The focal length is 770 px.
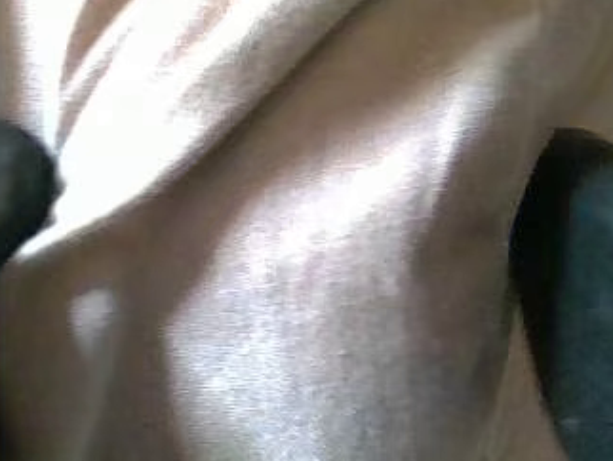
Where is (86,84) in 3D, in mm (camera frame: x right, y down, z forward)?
(-23, -15, 80)

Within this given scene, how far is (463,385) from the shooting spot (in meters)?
0.080

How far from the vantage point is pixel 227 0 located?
7.3 centimetres

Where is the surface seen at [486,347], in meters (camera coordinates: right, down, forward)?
(0.019, 0.013, 0.083)

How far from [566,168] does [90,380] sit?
0.168 feet

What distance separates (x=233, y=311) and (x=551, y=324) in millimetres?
32

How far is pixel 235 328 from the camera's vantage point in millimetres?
75

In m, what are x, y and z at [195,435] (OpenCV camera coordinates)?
(-0.011, 0.020, 0.075)

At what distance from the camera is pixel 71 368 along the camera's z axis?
71 millimetres

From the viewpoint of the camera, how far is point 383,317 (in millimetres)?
74

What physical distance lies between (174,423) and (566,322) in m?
0.040

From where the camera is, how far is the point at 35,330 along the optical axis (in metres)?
0.070

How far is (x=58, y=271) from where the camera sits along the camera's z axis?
0.071 m

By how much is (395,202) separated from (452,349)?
1.7 cm

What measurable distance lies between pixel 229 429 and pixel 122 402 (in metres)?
0.011

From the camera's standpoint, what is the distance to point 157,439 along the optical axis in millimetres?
75

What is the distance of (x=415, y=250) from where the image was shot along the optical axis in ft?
0.242

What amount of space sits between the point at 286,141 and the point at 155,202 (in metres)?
0.014
